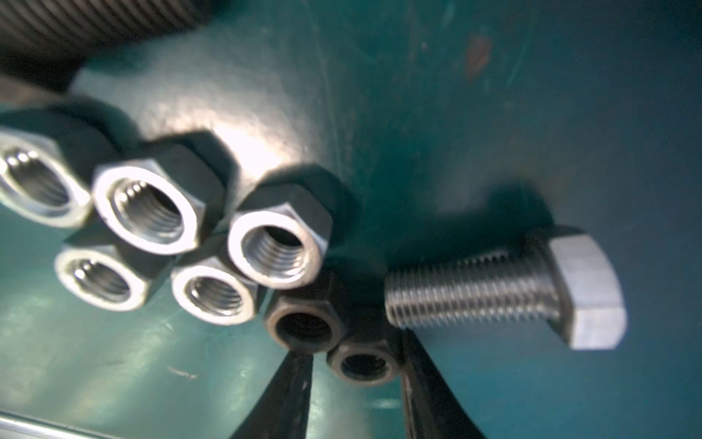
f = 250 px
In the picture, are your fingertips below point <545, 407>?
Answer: no
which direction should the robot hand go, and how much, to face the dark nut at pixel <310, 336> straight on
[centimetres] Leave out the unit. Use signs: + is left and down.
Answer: [1.7, -2.0]
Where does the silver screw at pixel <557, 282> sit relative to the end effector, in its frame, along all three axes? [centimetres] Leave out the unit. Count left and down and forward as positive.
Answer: [-4.1, -5.0, -1.9]
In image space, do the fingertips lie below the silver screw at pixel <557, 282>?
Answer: yes
